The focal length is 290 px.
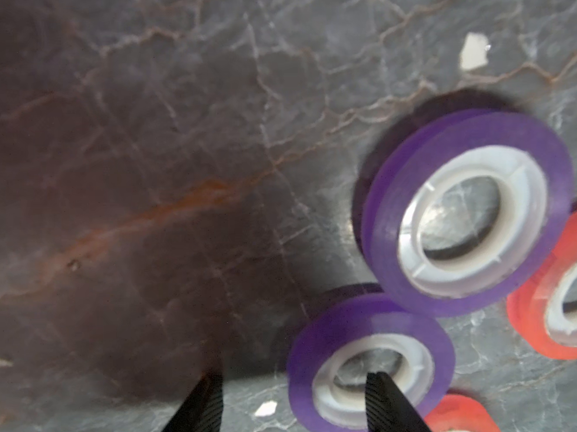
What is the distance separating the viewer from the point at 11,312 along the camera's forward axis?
7.8 centimetres

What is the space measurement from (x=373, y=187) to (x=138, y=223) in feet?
0.19

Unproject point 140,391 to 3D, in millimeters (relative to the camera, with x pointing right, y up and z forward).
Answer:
(-47, -52, 93)

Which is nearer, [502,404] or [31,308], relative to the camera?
[31,308]

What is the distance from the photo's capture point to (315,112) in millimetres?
67

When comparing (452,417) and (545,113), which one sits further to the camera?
(452,417)

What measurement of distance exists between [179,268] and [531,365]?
0.13 m

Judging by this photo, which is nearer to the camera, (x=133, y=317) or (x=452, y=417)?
(x=133, y=317)

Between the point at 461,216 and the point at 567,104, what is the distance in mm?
35

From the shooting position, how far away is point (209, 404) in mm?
81

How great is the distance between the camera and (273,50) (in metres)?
0.06

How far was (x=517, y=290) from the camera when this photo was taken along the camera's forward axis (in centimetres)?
8.9

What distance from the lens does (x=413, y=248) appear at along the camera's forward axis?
0.08 metres

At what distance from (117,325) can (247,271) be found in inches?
1.57

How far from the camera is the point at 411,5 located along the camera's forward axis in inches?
2.39

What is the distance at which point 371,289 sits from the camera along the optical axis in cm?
8.7

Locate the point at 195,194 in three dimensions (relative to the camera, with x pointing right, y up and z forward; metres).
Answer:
(-0.022, 0.005, 0.071)
